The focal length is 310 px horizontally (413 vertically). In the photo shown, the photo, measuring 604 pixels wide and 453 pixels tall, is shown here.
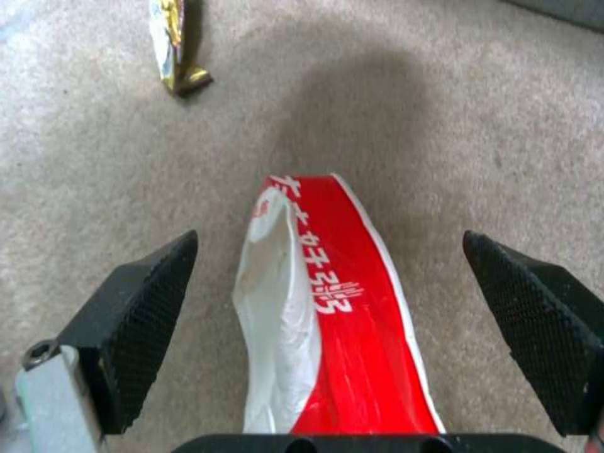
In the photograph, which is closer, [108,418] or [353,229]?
[108,418]

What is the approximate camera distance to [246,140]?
0.874ft

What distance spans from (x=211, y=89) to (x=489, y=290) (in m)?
0.28

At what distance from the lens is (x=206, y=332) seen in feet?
0.64

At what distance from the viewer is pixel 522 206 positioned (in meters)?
0.21

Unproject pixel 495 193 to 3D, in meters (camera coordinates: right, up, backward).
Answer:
(0.138, 0.017, -0.218)

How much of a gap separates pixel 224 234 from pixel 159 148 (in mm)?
101

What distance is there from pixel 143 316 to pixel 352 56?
0.27m

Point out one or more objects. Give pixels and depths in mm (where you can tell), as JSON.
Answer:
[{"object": "shiny wrapper", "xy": [173, 44], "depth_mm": 307}, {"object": "carton", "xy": [328, 302]}]

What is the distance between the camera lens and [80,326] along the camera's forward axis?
0.07 m

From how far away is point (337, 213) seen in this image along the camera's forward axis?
19.2 cm

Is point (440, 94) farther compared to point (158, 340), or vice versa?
point (440, 94)

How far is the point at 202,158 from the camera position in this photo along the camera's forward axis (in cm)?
26.2

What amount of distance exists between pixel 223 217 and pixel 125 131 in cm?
13.4

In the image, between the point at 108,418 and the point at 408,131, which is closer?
the point at 108,418

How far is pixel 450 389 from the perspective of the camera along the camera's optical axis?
16.9cm

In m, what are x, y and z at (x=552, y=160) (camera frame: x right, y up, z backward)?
(0.184, 0.035, -0.225)

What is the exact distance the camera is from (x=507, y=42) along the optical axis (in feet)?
0.91
